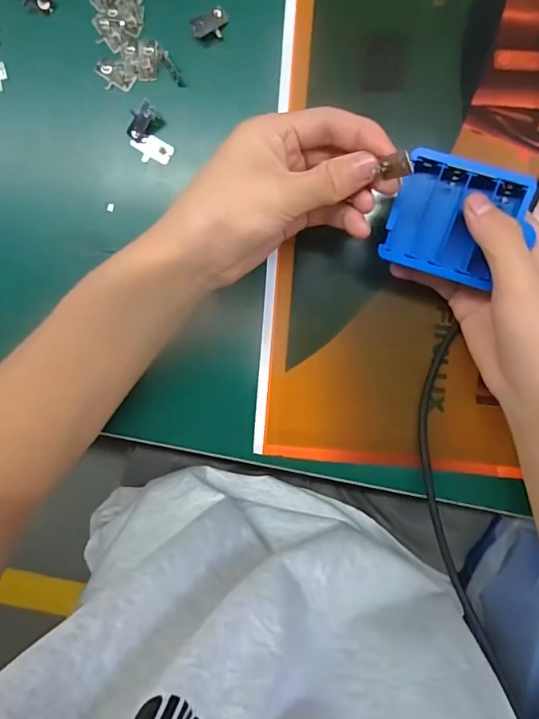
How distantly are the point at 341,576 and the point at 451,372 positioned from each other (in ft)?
0.569

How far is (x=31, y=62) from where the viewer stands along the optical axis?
322mm

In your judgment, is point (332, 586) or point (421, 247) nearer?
point (421, 247)

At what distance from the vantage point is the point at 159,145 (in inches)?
12.68

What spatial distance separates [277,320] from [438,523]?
178 mm

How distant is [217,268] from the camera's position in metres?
0.255

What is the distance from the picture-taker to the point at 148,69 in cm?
31.4

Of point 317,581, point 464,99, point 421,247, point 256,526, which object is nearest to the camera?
point 421,247

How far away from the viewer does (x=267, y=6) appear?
305 mm

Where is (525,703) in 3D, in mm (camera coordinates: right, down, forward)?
(181, 240, 344)

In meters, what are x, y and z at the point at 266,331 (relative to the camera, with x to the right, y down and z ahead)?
(-0.002, -0.021, 0.332)

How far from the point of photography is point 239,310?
1.084 ft

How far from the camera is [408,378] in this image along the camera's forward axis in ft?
1.089

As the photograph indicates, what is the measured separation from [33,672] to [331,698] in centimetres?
18.0

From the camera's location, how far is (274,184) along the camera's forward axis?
0.780 feet

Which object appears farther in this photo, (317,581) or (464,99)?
(317,581)

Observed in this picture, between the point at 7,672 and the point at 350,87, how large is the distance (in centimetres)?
36.4

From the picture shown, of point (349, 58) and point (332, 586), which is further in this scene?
point (332, 586)

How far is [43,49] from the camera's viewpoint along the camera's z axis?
321 millimetres

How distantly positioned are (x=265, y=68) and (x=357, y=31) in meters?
0.068

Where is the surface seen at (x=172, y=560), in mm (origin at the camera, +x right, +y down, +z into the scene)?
(-58, 120, 293)

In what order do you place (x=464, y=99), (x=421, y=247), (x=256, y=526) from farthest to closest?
(x=256, y=526) → (x=464, y=99) → (x=421, y=247)

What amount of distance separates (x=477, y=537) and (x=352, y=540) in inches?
6.15
